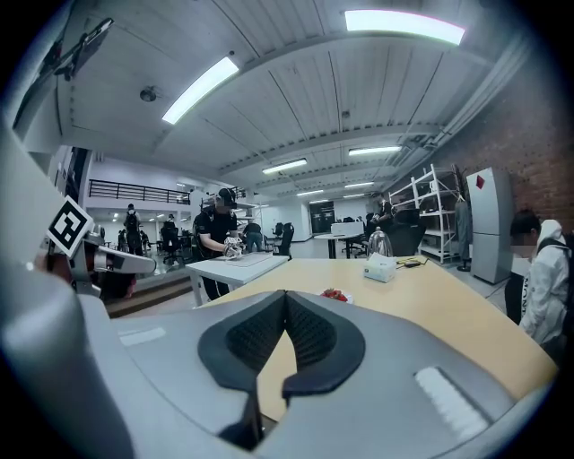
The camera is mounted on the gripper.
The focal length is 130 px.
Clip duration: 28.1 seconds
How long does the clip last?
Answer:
28.1 seconds
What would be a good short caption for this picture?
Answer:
Robot gripper over a workshop table
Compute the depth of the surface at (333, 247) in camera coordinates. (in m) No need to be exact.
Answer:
2.8 meters
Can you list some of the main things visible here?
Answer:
Gripper, tables, people, shelves, refrigerator, tissue box, ceiling lights
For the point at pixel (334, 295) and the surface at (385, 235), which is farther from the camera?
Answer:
the surface at (385, 235)
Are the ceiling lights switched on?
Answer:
Yes, the ceiling lights are glowing.
